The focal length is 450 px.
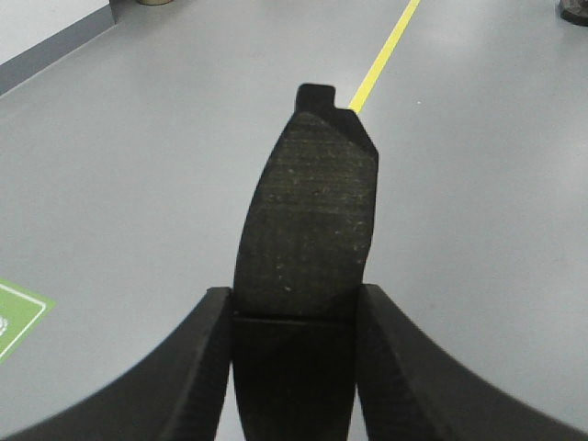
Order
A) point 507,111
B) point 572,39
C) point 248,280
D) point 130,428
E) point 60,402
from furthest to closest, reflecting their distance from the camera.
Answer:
point 572,39, point 507,111, point 60,402, point 248,280, point 130,428

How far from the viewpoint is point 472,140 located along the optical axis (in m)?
1.821

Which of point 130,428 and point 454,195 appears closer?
point 130,428

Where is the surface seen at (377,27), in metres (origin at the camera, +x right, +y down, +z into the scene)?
(0.470, -1.007, 2.563)

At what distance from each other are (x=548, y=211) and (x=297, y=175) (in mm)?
1652

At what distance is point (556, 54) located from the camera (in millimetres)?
2357

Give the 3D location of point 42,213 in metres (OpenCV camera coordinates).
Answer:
(-0.820, 0.025, 1.498)

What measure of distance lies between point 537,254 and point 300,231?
4.881ft

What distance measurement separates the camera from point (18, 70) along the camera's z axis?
209.9 cm

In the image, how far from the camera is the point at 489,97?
6.722ft

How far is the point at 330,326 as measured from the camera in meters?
0.122

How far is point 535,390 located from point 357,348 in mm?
1196

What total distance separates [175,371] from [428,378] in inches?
1.82

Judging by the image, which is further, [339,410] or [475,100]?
[475,100]

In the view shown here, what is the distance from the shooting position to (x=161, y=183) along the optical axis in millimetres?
1606

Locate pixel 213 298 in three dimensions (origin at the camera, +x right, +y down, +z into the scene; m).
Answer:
(-0.021, 0.024, 0.118)

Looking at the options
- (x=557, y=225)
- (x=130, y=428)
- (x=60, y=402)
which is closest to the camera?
(x=130, y=428)

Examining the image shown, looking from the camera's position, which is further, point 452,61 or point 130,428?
point 452,61

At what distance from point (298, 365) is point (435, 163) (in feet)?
5.538

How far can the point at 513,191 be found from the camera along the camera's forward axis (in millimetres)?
1604

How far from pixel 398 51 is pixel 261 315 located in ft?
8.003

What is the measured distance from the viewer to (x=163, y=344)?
3.77 inches

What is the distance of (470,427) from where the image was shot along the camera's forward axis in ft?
0.216
